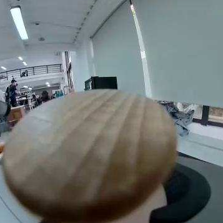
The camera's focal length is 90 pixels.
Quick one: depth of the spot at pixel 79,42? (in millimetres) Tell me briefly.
The distance between the lens and the spot at pixel 79,42 is 2860 millimetres.
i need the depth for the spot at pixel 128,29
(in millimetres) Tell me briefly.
The spot at pixel 128,29 lies at roughly 1370 millimetres from the camera.
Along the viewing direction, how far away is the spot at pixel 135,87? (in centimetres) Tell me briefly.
The depth of the spot at pixel 135,87 is 165.0 centimetres.
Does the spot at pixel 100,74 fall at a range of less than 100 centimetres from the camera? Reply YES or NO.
NO
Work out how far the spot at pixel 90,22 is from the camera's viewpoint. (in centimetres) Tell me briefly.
Along the camera's viewing axis, the spot at pixel 90,22 is 187.5 centimetres out.
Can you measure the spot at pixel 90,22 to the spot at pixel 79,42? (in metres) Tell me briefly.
Straight-line distance, the spot at pixel 90,22 to the spot at pixel 79,42: 1.179 metres.
